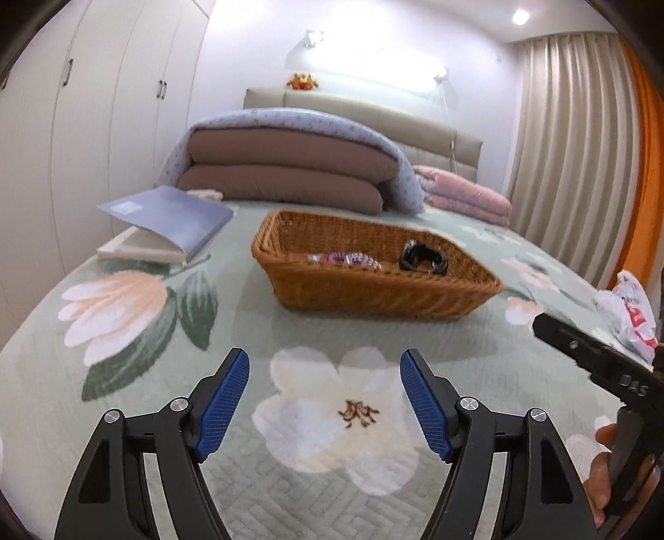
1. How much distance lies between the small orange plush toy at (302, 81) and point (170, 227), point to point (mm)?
1773
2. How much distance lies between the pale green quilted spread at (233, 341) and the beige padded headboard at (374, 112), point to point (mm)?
1853
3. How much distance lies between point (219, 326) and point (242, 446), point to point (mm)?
121
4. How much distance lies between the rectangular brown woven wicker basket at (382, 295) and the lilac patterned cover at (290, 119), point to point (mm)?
617
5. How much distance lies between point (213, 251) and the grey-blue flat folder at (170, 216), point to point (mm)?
101
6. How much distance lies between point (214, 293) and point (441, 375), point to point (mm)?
246
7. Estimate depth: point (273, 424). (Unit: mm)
147
